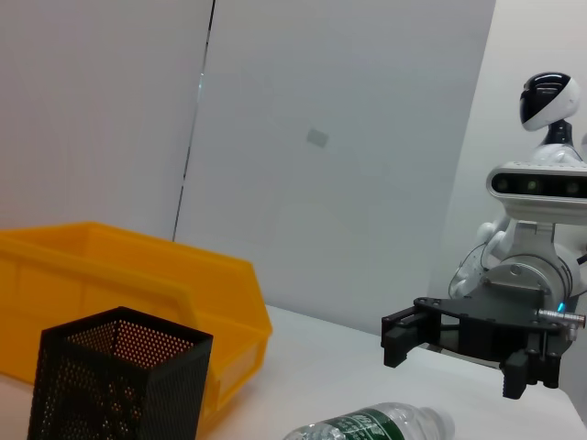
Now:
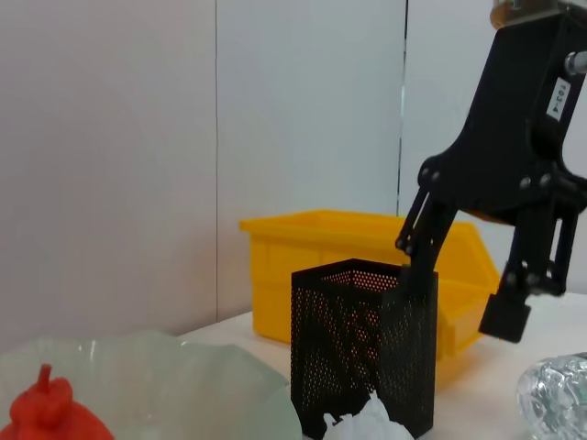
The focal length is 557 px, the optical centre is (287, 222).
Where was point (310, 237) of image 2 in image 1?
[74, 267]
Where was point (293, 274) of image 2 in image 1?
[45, 331]
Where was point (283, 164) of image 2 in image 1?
[55, 162]
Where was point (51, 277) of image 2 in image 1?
out of view
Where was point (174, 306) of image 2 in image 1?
out of view
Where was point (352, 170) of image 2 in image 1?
[136, 175]
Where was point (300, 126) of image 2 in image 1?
[81, 121]
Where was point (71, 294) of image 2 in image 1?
out of view
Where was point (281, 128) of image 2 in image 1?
[57, 120]
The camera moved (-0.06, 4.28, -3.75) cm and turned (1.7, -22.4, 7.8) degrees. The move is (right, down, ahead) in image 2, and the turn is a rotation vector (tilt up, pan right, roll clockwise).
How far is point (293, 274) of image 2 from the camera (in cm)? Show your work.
In image 1: (45, 331)
Lens distortion: small
Corrected for the turn = (45, 331) rotated by (-1.7, 22.4, -7.8) degrees = (292, 355)
Shift in y = 355 - 274 = 81 px
Pixels from centre = 355 - 222 = 133 px
Depth = (focal length × move down - pixels from centre × move ahead) / shift = (557 × 4.28 - 133 × (-3.75)) / 81 = (2383.96 - (-498.75)) / 81 = 2882.71 / 81 = 35.6 cm
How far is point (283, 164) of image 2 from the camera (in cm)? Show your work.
In image 1: (55, 162)
Lens distortion: small
Corrected for the turn = (55, 162) rotated by (-1.7, 22.4, -7.8) degrees = (280, 198)
Shift in y = 198 - 164 = 34 px
Pixels from centre = 198 - 222 = -24 px
Depth = (focal length × move down - pixels from centre × move ahead) / shift = (557 × 4.28 - (-24) × (-3.75)) / 34 = (2383.96 - 90) / 34 = 2293.96 / 34 = 67.5 cm
